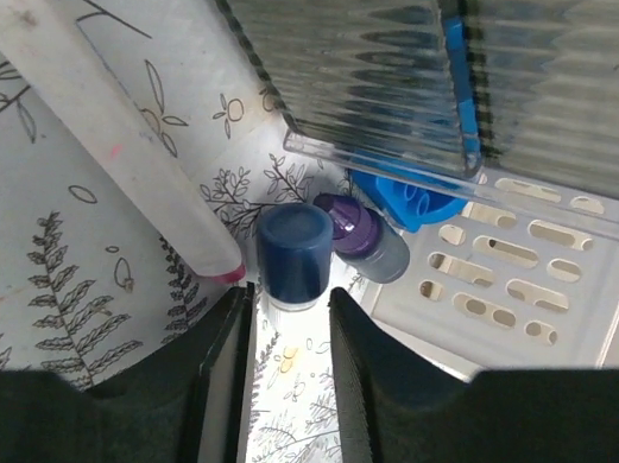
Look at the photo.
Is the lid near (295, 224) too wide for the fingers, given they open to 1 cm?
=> Yes.
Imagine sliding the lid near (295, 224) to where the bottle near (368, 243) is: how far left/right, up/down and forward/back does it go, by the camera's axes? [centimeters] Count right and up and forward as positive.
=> 2.5, -0.6, 3.1
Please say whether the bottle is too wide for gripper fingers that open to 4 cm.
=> No.
